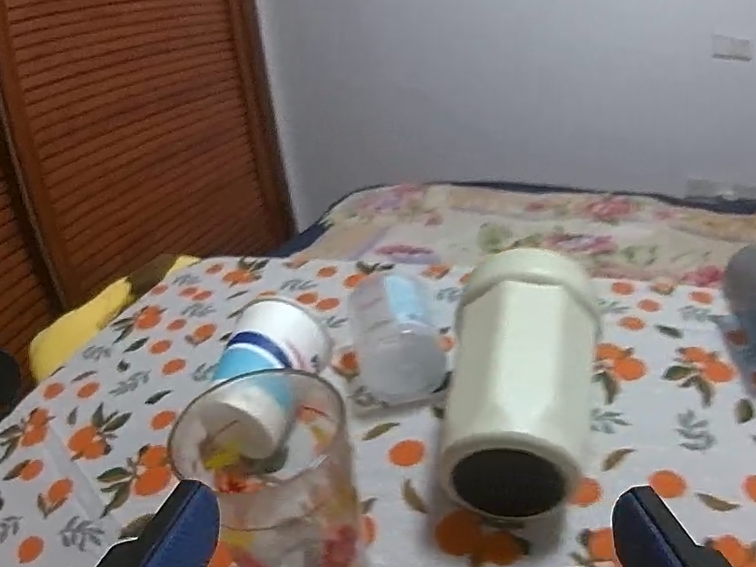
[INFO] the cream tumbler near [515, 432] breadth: 69mm
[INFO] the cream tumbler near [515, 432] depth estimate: 222mm
